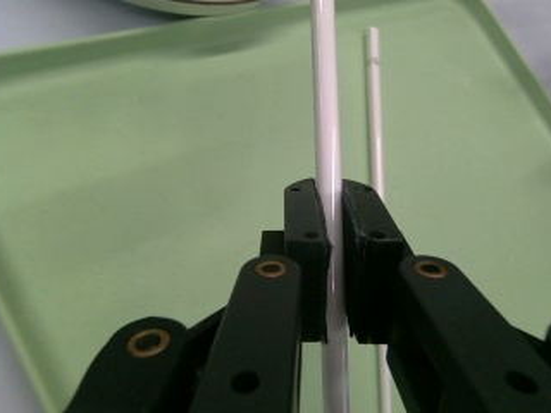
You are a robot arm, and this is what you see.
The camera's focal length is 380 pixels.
Input: Which of pixel 546,66 and pixel 331,319 is the camera farther from?
(a) pixel 546,66
(b) pixel 331,319
Output: a
Input: So how far away from us is pixel 391,258 in this picture?
(a) 4 cm
(b) 8 cm
Output: b
Input: Camera distance of pixel 486,183?
(a) 12 cm
(b) 25 cm
Output: b
Input: Straight-line distance, pixel 391,258 to pixel 486,183?
(a) 21 cm
(b) 39 cm
Output: a
Input: Checking: how far is pixel 37,112 from my camera right now?
(a) 11 cm
(b) 16 cm
(c) 23 cm
Output: b
Input: At what distance from the camera does pixel 412,171 appear?
(a) 69 cm
(b) 33 cm
(c) 48 cm
(d) 23 cm
Output: d
Input: How far back from the lens is pixel 167,327?
(a) 10 cm
(b) 6 cm
Output: b
